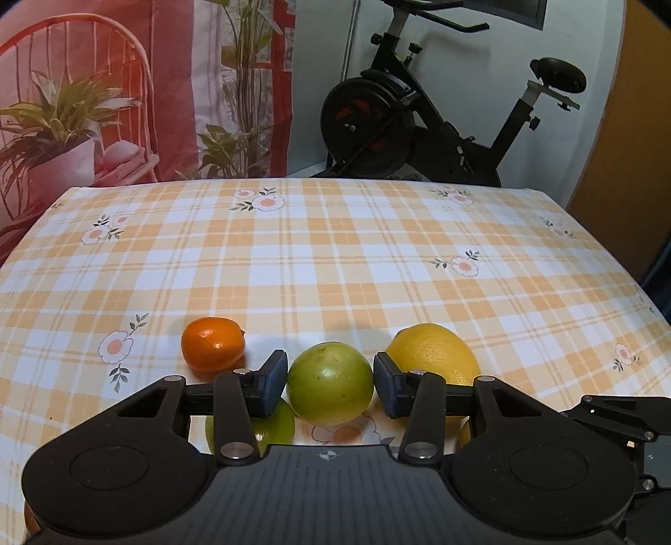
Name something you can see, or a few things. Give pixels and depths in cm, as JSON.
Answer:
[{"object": "tangerine", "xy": [212, 343], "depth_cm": 17.5}, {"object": "exercise bike", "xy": [438, 148], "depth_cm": 106.7}, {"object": "tabletop", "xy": [335, 260], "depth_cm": 28.3}]

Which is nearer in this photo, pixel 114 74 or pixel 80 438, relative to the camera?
pixel 80 438

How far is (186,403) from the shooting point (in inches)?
3.41

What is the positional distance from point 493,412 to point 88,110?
63.0 cm

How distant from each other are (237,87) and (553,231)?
2.471ft

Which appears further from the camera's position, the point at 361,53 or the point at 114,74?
the point at 361,53

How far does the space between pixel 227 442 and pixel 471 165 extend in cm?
117.5

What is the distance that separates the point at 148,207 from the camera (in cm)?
33.0

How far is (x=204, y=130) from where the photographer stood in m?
0.64

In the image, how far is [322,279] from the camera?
0.26m

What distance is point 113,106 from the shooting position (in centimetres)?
39.7

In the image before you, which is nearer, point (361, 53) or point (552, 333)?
point (552, 333)

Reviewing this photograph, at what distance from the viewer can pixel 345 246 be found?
0.30 metres

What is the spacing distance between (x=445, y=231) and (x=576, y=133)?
1.16 m

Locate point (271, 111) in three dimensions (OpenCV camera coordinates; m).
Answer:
(-0.164, -0.502, 0.802)

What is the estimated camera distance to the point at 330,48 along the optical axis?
3.898 feet

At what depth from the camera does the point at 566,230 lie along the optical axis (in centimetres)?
38.9

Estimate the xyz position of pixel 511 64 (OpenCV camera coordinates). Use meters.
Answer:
(0.753, -0.901, 0.881)
